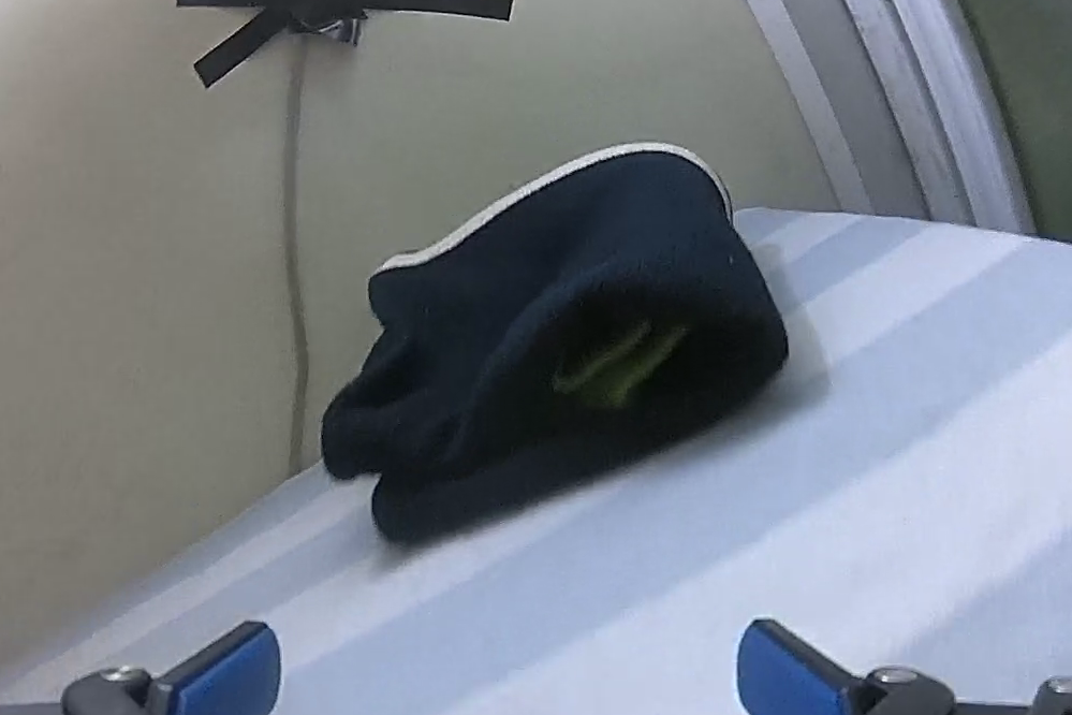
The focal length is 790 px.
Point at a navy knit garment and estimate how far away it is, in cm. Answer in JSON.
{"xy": [599, 316], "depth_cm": 24.7}
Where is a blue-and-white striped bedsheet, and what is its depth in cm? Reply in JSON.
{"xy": [1016, 462], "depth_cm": 17.4}
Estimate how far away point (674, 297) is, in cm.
23.3
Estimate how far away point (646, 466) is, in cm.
26.4
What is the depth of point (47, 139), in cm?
43.0
